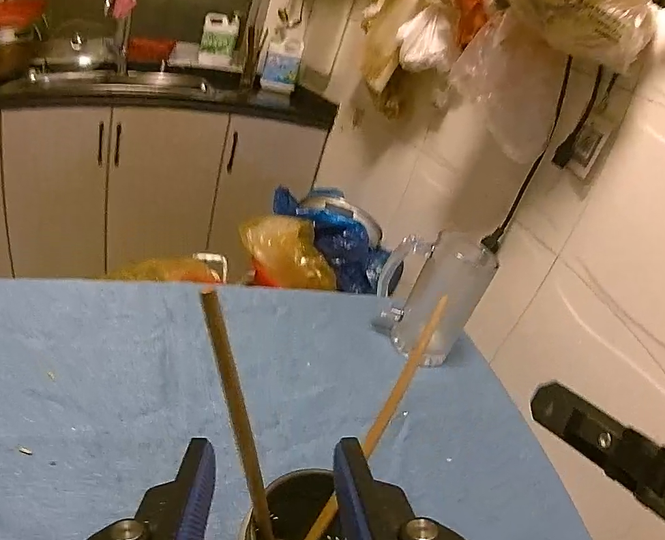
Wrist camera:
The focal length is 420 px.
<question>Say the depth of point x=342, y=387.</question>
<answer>42.1 cm.</answer>
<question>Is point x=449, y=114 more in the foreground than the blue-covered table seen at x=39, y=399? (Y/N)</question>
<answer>N.</answer>
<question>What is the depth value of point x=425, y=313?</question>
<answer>47.9 cm.</answer>
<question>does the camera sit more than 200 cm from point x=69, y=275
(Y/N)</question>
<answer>N.</answer>
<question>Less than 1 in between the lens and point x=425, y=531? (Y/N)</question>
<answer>N.</answer>
